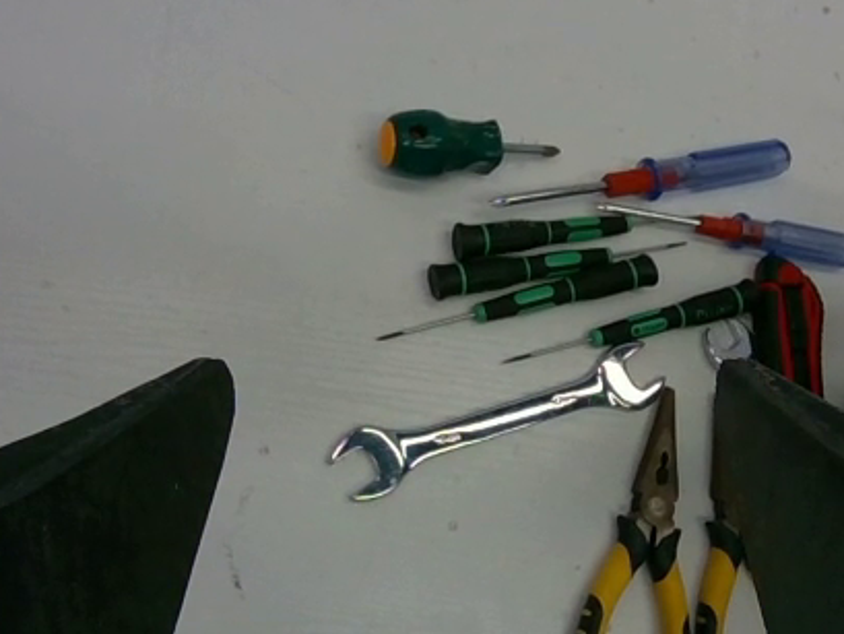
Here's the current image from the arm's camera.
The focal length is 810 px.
> To touch the wrench at pixel (399, 451) and then the pliers at pixel (646, 531), should the gripper travel to the left or right?
right
> If the pliers at pixel (646, 531) shifted slightly right in the frame, would the horizontal distance between the pliers at pixel (646, 531) and the wrench at pixel (399, 451) shrink?
no
